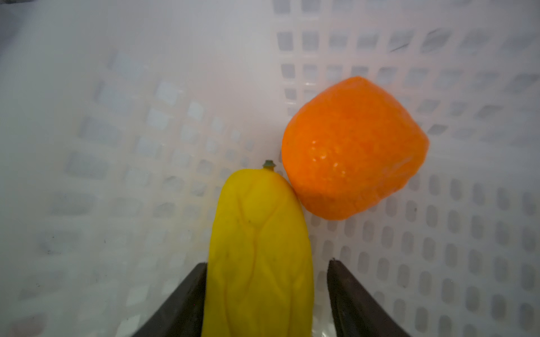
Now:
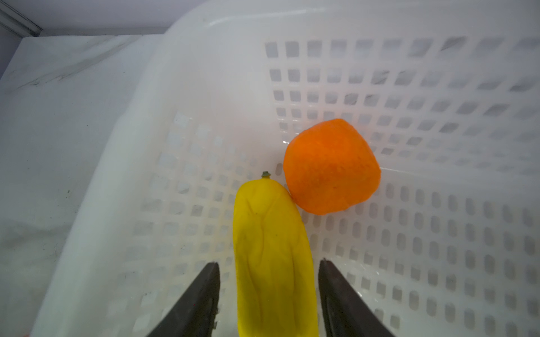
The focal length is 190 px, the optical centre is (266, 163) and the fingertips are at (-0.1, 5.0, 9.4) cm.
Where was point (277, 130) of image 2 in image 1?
[282, 100]
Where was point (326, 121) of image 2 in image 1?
[344, 81]
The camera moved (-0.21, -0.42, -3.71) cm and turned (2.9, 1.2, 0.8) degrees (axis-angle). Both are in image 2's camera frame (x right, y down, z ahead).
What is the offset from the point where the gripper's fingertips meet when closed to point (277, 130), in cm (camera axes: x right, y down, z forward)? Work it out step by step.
In image 1: (282, 100)
Lens distortion: small
Corrected for the turn = (282, 100) rotated by (-2.9, -1.2, -0.8) degrees = (277, 110)
Parallax in y = 110 - 130 = -20 px
Pixels from centre = 110 - 163 = -53 px
Depth = (focal length * move down - pixels from centre * move ahead) / parallax = (190 * (-0.42) - (-53) * (-3.71)) / (-20) = (-79.8 - 196.63) / (-20) = -276.43 / (-20) = 13.8 cm
Right of the camera ≈ 0.8 cm
Down from the camera ≈ -2.2 cm
From the fingertips = (right, down, depth) - fingertips = (0.8, -2.2, 13.8) - (-0.1, 5.0, 9.4) = (0.9, -7.2, 4.4) cm
If I closed now, would that point be between the fingertips? no
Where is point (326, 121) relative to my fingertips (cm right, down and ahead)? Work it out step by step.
In image 1: (344, 81)
Lens distortion: small
Corrected for the turn = (344, 81) rotated by (-2.9, -1.2, -0.8) degrees = (337, 92)
Parallax in y = 92 - 121 = -29 px
Pixels from centre = 92 - 163 = -71 px
Depth = (focal length * move down - pixels from centre * move ahead) / parallax = (190 * (-0.42) - (-71) * (-3.71)) / (-29) = (-79.8 - 263.41) / (-29) = -343.21 / (-29) = 11.8 cm
Right of the camera ≈ 3.7 cm
Down from the camera ≈ -2.4 cm
From the fingertips = (right, down, depth) - fingertips = (3.7, -2.4, 11.8) - (-0.1, 5.0, 9.4) = (3.8, -7.4, 2.4) cm
If I closed now, would that point be between the fingertips? no
